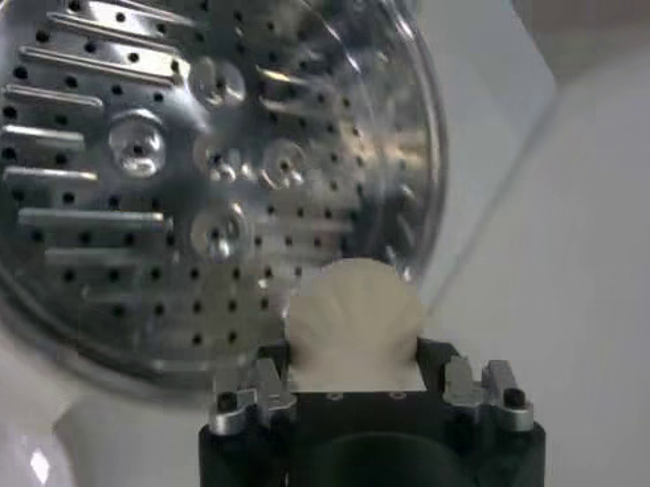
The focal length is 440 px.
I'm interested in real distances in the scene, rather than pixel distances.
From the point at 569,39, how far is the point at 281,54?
808mm

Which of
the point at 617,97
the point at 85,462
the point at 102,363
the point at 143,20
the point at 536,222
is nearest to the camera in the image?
the point at 102,363

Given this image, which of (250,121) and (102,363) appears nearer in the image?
(102,363)

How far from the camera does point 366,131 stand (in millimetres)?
352

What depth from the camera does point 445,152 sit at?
324 millimetres

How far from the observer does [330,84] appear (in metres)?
0.35

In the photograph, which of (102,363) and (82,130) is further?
(82,130)

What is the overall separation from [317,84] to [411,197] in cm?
11.5

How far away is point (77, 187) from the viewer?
0.27 meters

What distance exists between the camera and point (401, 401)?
0.16m

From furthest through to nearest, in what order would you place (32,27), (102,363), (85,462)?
(85,462)
(32,27)
(102,363)

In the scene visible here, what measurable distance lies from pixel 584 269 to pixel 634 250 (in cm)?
5.2

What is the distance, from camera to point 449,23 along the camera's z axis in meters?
0.61

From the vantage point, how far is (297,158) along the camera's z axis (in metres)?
0.34

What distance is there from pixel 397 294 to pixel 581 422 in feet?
0.88

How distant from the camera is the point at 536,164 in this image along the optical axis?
0.66 meters

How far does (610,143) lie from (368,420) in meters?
0.61

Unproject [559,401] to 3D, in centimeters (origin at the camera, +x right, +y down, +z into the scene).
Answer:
(21.9, 14.7, 39.6)

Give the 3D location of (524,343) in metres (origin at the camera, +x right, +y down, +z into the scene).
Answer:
(0.218, 0.109, 0.465)

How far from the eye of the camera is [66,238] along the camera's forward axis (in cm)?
26.3

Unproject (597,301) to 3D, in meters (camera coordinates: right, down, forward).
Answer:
(0.283, 0.060, 0.441)

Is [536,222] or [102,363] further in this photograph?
[536,222]

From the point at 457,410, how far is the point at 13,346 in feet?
0.66
